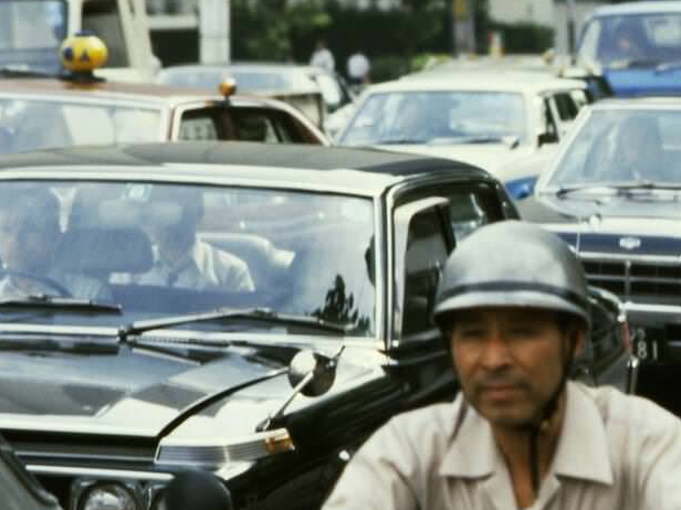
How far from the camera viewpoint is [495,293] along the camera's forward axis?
144 inches

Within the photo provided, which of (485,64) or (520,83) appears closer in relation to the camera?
(520,83)

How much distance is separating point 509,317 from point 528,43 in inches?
2950

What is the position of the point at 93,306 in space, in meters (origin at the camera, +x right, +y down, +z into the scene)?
(-0.75, 0.16, 7.88)

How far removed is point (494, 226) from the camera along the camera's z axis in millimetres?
3831

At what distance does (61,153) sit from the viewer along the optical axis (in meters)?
8.70

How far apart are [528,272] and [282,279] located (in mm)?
4288

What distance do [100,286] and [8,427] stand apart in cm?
139

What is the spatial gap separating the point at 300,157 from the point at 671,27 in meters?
21.2

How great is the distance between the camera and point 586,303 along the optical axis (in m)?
3.71

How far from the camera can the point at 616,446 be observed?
12.6 feet

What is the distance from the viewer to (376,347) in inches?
301

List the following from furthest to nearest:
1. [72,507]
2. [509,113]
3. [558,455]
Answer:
1. [509,113]
2. [72,507]
3. [558,455]

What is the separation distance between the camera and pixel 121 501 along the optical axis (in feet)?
21.6

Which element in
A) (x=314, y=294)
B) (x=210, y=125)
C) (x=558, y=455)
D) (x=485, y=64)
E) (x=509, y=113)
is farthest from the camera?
(x=485, y=64)

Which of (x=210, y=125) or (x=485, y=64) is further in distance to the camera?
(x=485, y=64)

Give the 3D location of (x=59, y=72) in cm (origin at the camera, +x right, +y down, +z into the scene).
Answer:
(-192, -125, 1778)

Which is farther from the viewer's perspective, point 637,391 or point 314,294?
point 637,391

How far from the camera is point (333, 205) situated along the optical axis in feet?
26.5

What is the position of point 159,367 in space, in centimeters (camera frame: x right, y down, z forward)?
(-50, 31, 722)

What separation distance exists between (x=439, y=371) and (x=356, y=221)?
0.55 meters

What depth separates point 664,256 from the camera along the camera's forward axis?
12.4m

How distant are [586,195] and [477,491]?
32.4ft
